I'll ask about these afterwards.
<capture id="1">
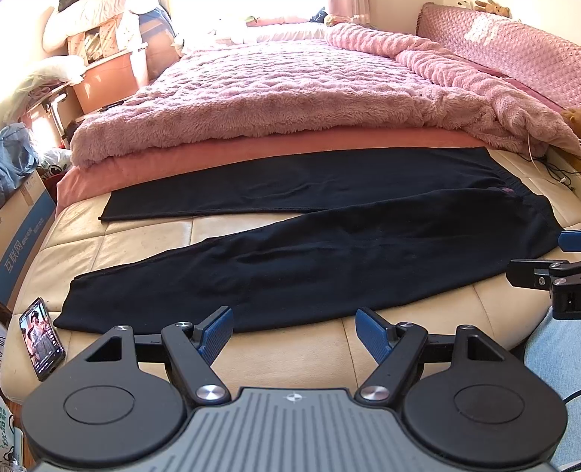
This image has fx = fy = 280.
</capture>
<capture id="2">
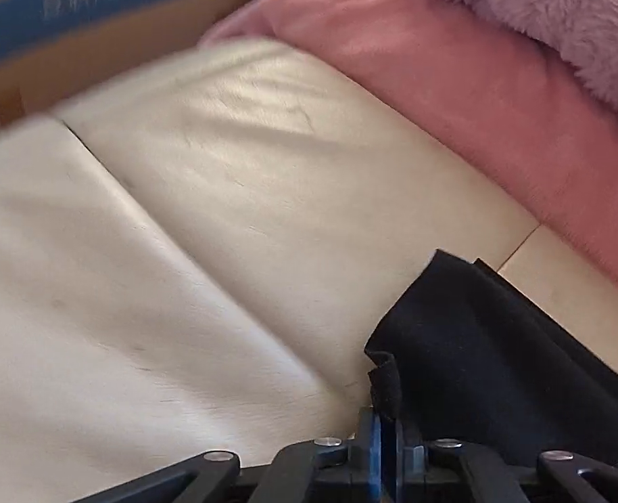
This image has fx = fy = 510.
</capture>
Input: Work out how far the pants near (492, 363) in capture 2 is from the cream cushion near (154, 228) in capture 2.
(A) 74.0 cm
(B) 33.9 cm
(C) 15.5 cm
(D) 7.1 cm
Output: C
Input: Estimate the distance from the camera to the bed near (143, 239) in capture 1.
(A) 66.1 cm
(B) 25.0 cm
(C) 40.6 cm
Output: C
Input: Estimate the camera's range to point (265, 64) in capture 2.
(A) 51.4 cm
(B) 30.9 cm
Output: B
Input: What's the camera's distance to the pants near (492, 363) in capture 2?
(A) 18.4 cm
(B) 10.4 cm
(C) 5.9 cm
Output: A
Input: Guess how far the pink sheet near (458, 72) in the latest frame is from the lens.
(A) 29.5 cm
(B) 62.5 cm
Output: A
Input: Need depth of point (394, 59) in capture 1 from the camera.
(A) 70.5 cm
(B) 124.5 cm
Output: B
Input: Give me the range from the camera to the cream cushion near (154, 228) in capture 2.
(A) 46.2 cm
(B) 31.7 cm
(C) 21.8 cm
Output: C
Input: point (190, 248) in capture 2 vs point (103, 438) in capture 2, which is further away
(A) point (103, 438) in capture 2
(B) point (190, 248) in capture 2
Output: B
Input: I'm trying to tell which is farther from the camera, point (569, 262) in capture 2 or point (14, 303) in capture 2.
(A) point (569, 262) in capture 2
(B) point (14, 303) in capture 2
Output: A
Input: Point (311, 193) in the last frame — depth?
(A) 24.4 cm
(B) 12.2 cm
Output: A
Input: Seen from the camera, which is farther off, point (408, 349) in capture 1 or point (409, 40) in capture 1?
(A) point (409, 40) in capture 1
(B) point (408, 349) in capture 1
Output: A
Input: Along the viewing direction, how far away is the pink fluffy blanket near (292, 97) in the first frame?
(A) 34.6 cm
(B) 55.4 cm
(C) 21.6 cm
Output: B
